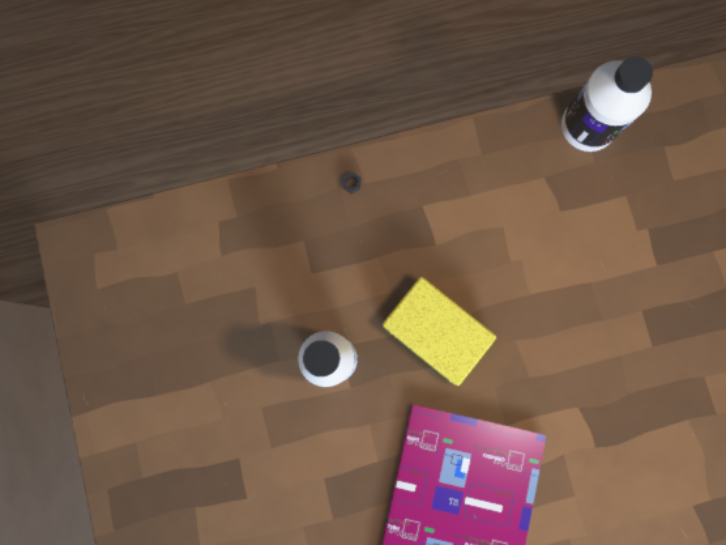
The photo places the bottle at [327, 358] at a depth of 0.532 m.
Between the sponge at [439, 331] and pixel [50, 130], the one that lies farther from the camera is pixel [50, 130].
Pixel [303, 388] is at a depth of 0.685 m.
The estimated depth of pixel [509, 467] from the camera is 0.657 m.
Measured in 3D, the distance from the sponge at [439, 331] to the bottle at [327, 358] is 0.161 m.
